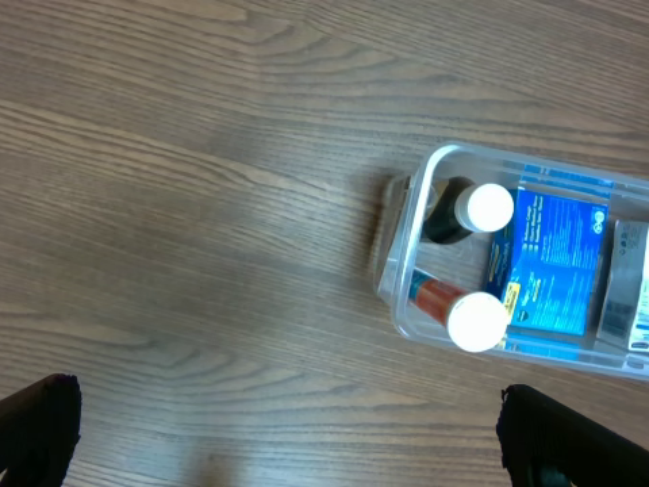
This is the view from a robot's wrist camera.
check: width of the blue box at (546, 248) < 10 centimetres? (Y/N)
Y
